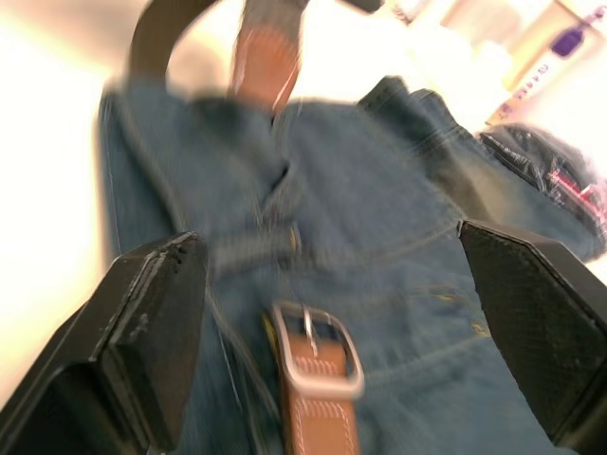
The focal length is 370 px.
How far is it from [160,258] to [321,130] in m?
0.265

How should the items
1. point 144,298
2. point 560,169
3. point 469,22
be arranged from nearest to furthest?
point 144,298 < point 560,169 < point 469,22

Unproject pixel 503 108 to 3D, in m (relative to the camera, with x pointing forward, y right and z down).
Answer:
(0.547, 0.294, -0.171)

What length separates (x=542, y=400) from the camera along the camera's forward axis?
2.75 inches

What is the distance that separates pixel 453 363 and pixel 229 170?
0.173 meters

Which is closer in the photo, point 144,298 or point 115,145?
point 144,298

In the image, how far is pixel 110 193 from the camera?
0.574 ft

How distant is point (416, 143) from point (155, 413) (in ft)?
1.215

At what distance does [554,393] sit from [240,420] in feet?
0.341

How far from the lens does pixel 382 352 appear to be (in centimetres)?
19.5

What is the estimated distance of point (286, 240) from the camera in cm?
21.4

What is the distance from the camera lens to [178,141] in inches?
8.09

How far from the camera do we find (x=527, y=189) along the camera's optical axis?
1.546ft

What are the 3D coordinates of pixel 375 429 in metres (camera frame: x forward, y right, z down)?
(0.165, 0.032, 0.091)

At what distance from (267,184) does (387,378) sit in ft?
0.422

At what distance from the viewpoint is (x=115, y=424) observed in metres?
0.060

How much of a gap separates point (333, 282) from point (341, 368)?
64 mm

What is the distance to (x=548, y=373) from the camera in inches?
2.67

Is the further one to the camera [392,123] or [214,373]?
[392,123]

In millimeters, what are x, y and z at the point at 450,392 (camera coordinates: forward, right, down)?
(205, 81, 93)

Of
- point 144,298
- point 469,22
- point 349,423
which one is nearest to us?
point 144,298

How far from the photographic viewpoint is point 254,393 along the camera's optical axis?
142 mm
